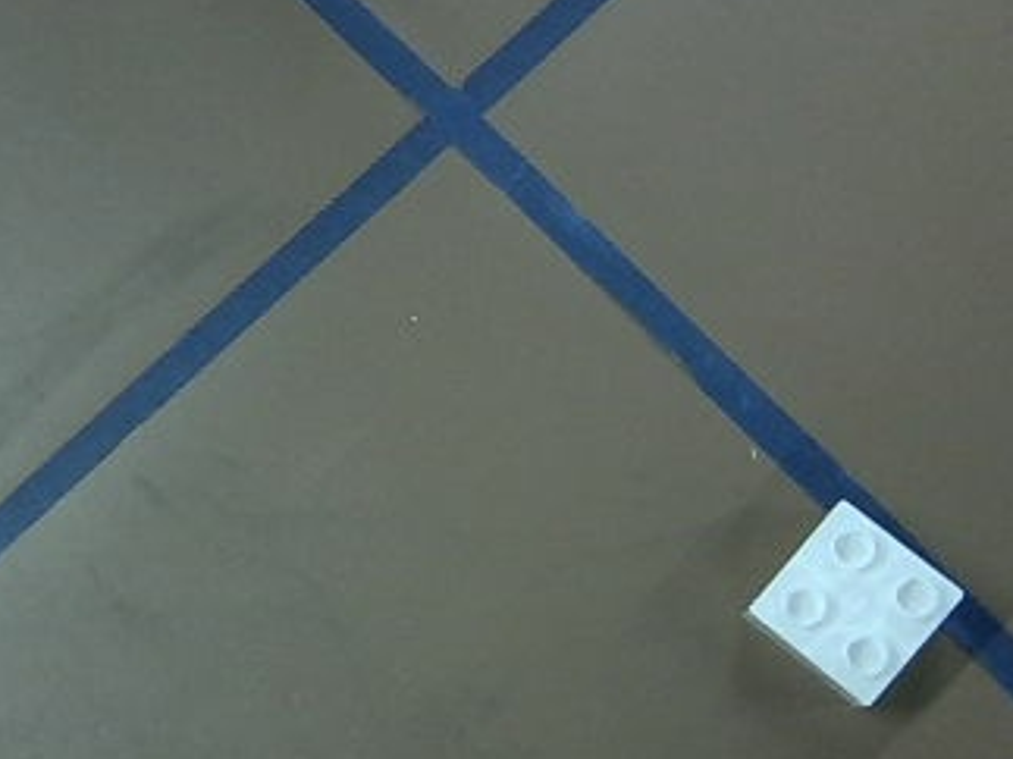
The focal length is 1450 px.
object width the white block ... 3.1 cm.
